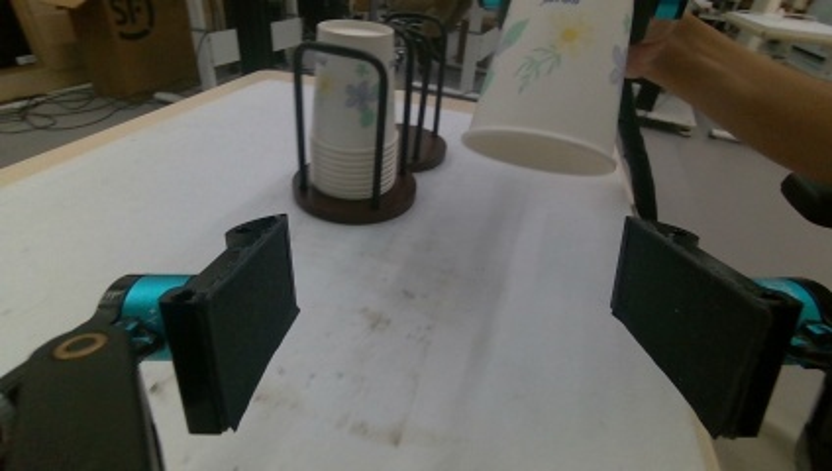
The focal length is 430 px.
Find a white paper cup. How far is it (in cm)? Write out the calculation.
Location: (544, 122)
Edges: (488, 75), (619, 89)
Span in pixels = √((619 − 488)² + (89 − 75)²) = 132 px
Real span ≈ 5.4 cm
Depth = focal length × real span ÷ span in pixels = 430 × 5.4 ÷ 132 = 17.6 cm
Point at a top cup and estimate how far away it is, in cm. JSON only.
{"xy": [344, 112], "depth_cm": 31.0}
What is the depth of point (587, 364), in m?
0.244
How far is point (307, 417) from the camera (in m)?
0.200
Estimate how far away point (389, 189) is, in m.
0.367
